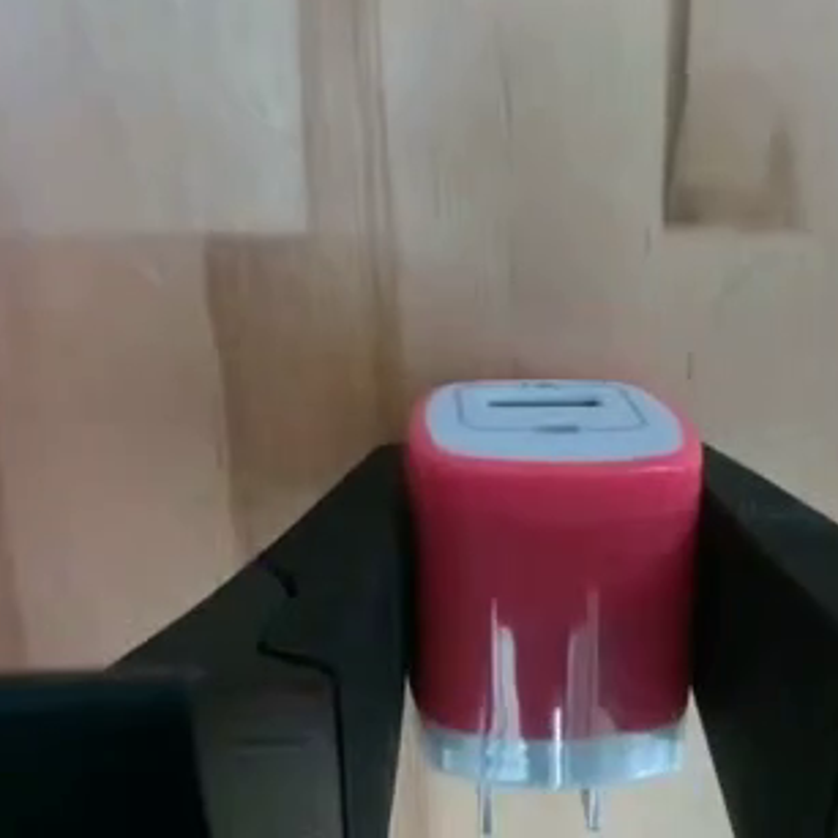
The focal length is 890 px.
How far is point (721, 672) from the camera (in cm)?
8.5
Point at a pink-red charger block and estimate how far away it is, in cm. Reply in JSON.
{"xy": [552, 571], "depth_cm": 8.6}
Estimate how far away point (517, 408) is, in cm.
10.1
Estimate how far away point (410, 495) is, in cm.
9.1
